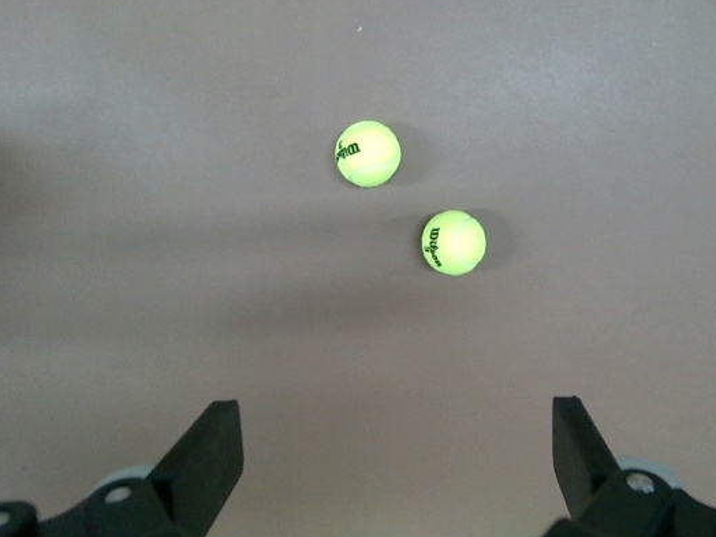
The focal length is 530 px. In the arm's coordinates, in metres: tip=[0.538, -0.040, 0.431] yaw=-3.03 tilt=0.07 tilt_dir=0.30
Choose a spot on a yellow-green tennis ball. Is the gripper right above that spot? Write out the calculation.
Yellow-green tennis ball: at (454, 241)
Going straight down, the gripper lands at: (442, 225)
Gap right in the picture ~ 0.011 m
Gap up in the picture ~ -0.014 m
Picture right, in the arm's axes = (cos(yaw), sin(yaw)) = (cos(-3.03), sin(-3.03)) = (-0.994, -0.111)
Picture up, in the arm's axes = (-sin(yaw), cos(yaw)) = (0.111, -0.994)
Move = gap right * picture right + gap up * picture up = 0.011 * (-0.994, -0.111) + (-0.014) * (0.111, -0.994) = (-0.012, 0.013) m
New position = tip + move = (0.538, -0.040) + (-0.012, 0.013) = (0.526, -0.027) m
Length of the move = sqrt((-0.012)**2 + 0.013**2) = 0.018 m
Lined up (within 0.02 m)? 0.018 < 0.02, so yes
